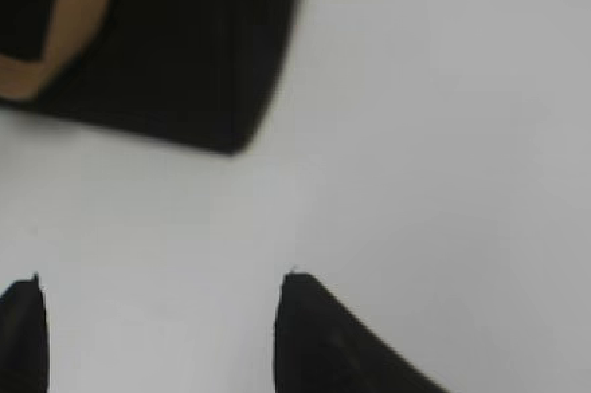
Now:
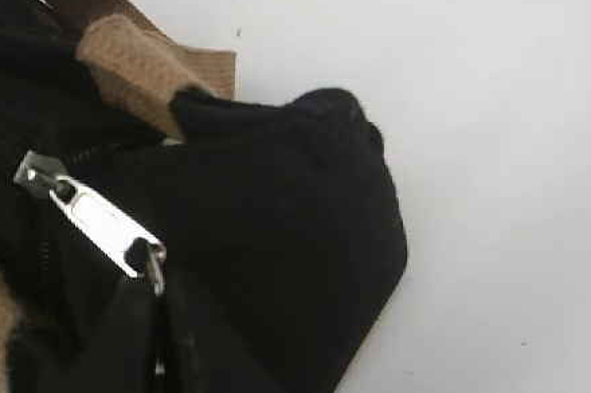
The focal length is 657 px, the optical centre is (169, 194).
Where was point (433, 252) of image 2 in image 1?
out of view
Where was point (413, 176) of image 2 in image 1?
out of view
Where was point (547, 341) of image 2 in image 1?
[439, 2]
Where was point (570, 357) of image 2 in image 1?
[455, 6]
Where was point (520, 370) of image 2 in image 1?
[430, 20]
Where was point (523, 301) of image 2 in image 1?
out of view
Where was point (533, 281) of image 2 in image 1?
out of view
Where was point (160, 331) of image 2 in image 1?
on the gripper
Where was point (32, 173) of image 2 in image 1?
out of view
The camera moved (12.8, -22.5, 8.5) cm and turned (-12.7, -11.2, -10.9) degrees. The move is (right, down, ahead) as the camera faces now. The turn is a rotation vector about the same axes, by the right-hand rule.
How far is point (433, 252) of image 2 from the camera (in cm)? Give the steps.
In image 1: out of view, so can't triangulate
Depth by eye ≈ 28.5 cm
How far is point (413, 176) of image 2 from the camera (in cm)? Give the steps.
In image 1: out of view, so can't triangulate
Depth by eye ≈ 29.6 cm
